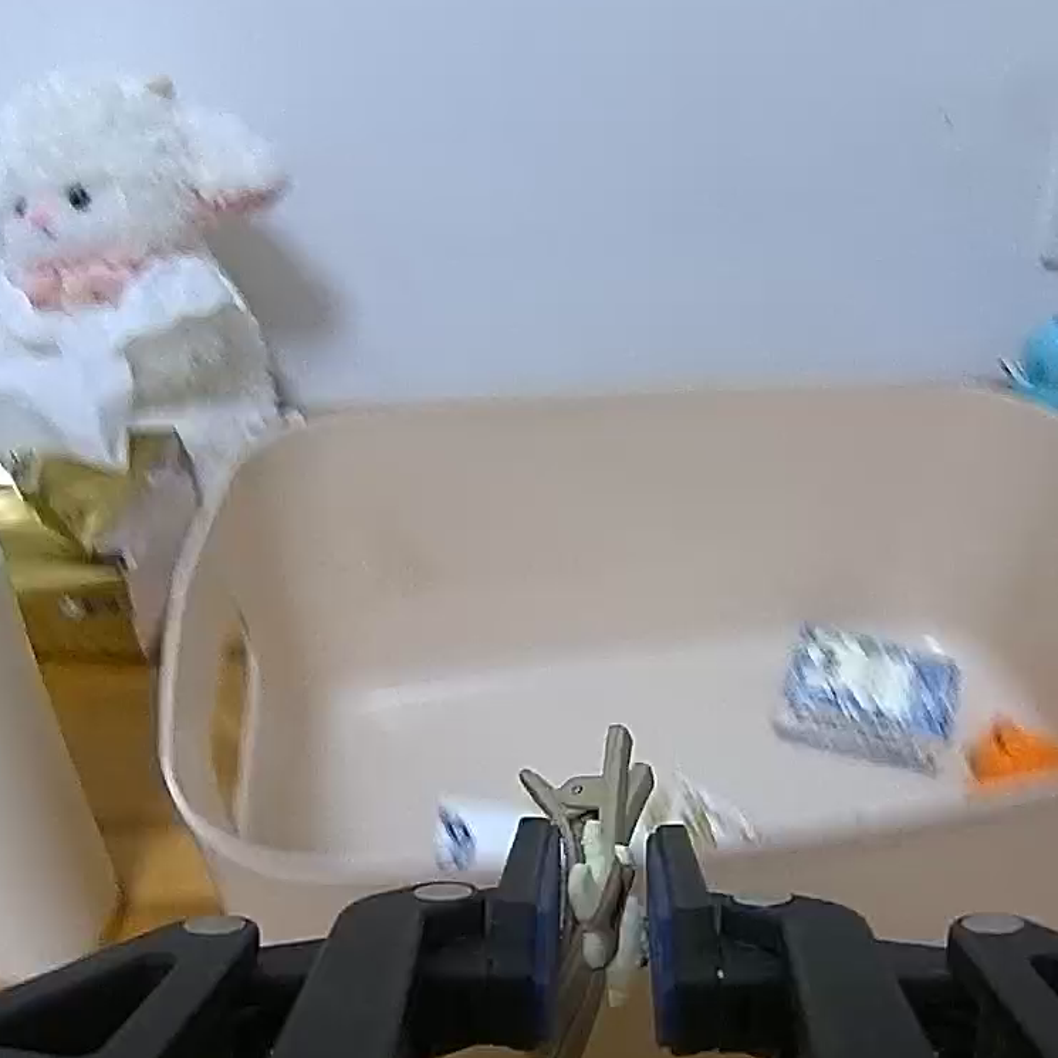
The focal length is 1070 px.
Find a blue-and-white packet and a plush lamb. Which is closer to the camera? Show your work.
Blue-and-white packet: pixel (868, 697), depth ≈ 37.4 cm
Plush lamb: pixel (129, 293), depth ≈ 43.7 cm
Depths: 37.4 < 43.7
Answer: blue-and-white packet
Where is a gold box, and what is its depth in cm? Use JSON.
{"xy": [66, 534], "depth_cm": 39.9}
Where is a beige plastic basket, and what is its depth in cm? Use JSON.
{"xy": [903, 861], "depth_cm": 20.6}
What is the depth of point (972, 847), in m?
0.208
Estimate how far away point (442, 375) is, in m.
0.628
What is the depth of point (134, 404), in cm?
44.7
